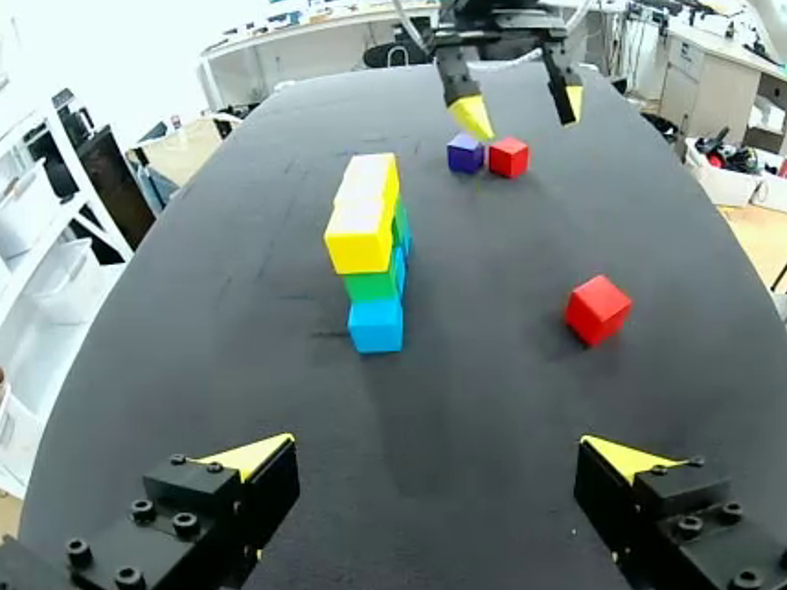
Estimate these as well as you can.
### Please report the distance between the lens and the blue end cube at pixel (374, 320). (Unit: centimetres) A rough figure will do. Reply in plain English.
24 centimetres, roughly.

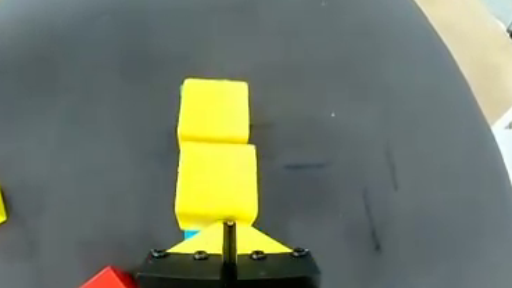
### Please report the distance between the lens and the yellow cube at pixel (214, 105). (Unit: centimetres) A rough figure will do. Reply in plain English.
13 centimetres, roughly.

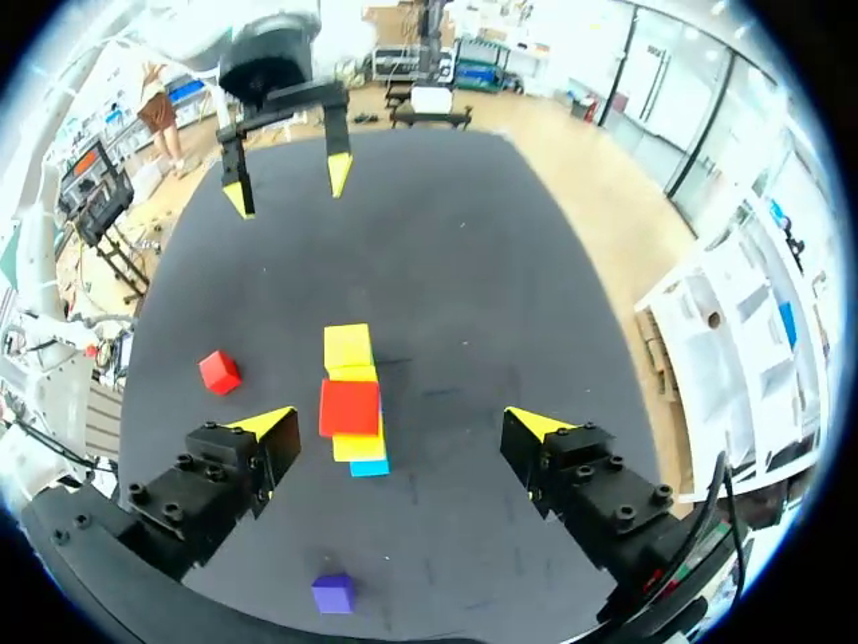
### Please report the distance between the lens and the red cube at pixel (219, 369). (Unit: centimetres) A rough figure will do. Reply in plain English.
23 centimetres, roughly.

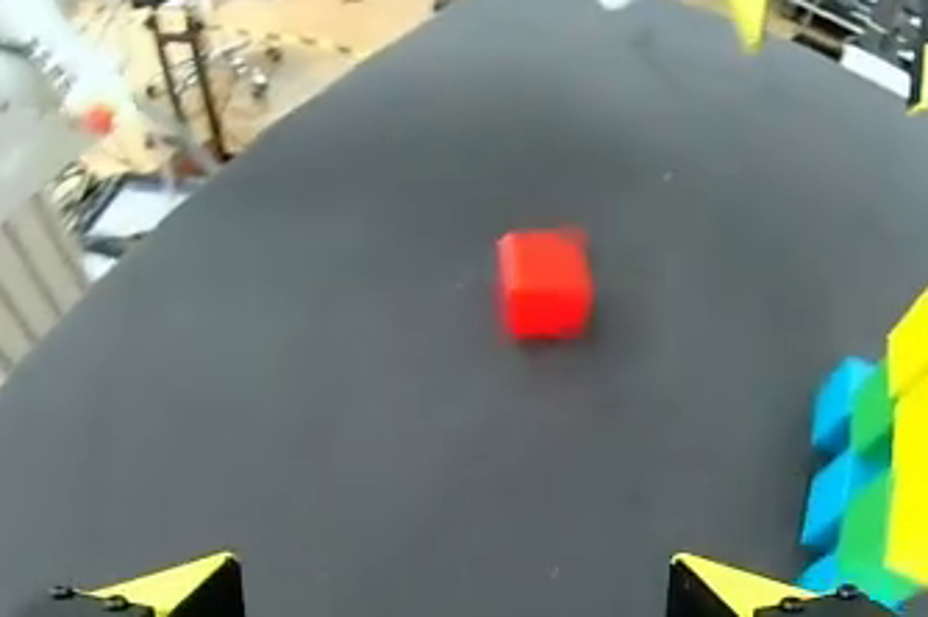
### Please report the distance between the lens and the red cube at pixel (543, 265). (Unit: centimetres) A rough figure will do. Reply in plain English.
23 centimetres, roughly.

